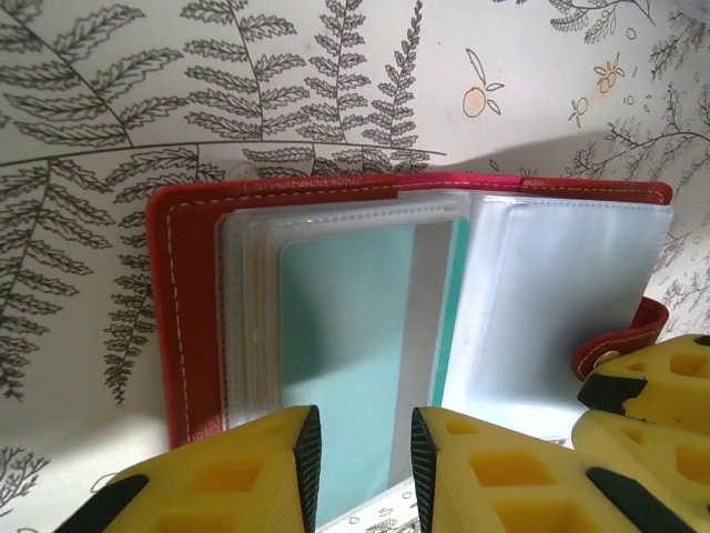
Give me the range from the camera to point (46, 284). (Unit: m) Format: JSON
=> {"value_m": 0.08}
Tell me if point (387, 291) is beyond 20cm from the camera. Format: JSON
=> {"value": false}
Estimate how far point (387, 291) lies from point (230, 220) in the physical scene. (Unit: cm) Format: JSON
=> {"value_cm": 4}
